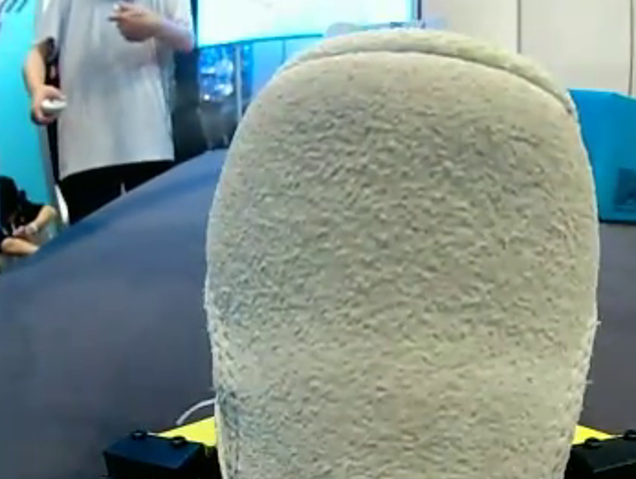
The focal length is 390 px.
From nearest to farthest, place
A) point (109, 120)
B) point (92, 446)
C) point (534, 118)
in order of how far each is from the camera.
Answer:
point (534, 118)
point (92, 446)
point (109, 120)

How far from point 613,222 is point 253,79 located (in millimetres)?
2051

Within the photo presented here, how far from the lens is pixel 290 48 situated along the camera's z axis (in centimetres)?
184.2

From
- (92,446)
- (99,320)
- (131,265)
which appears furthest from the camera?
(131,265)

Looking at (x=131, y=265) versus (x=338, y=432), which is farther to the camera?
(x=131, y=265)

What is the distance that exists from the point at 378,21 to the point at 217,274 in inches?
74.66

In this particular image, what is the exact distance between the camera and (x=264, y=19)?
1.66m

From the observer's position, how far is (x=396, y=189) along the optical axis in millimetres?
55

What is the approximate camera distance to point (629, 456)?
51mm

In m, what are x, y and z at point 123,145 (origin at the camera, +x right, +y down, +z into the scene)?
(-0.502, -0.242, 0.880)

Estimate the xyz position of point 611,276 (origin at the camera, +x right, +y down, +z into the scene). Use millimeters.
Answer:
(213, 23, 223)

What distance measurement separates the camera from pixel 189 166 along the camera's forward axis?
30.22 inches

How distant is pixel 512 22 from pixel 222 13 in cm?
154.8

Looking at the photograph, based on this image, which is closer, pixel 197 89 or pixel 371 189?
pixel 371 189

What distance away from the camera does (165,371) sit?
0.576 ft

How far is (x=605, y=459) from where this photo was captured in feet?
0.17

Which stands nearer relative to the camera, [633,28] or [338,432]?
[338,432]

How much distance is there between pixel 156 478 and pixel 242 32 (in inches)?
77.74

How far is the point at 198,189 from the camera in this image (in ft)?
1.78

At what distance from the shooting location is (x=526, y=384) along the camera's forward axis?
5.0cm

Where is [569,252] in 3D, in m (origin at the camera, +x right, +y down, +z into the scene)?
(0.039, 0.001, 0.052)

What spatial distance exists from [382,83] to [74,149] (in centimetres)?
97.9

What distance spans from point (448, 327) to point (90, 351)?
21.6 centimetres
